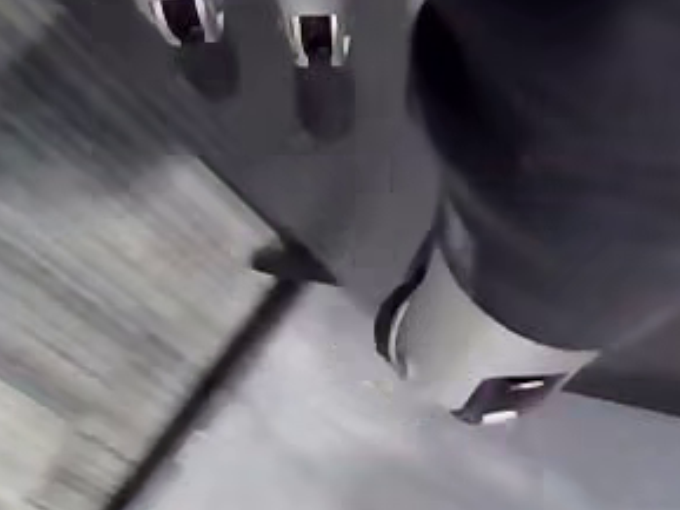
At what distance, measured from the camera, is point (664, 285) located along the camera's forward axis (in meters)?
0.083

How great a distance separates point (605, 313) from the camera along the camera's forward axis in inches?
3.66

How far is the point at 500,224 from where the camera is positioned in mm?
89

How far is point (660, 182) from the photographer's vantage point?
7.2cm

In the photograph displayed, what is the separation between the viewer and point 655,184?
72 mm

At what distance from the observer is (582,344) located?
0.102 metres

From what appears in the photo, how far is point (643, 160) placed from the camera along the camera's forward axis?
0.231ft

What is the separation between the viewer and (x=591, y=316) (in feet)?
0.311

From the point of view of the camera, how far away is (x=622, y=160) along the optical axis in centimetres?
7.1
